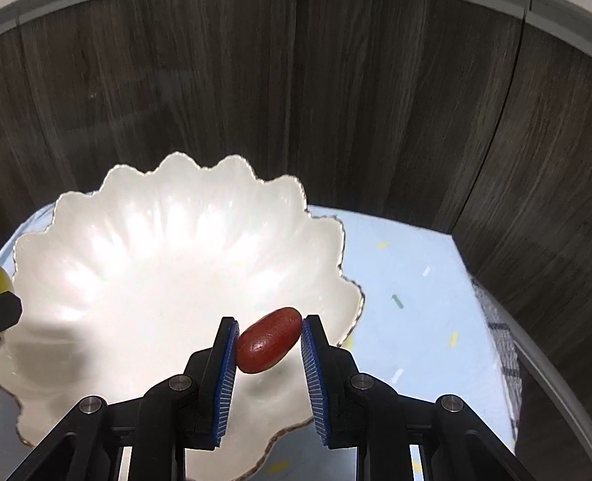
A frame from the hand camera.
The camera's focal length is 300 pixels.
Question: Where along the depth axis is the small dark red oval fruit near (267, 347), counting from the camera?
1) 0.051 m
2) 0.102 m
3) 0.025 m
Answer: 2

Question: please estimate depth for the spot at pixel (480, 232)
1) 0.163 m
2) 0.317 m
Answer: 2

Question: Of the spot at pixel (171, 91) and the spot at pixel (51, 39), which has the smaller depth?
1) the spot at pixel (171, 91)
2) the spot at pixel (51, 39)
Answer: 2

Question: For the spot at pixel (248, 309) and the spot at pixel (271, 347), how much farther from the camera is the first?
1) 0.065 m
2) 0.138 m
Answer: 2

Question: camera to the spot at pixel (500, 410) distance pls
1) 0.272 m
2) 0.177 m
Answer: 2

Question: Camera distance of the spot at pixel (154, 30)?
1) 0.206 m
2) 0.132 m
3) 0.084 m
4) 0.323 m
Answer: 4

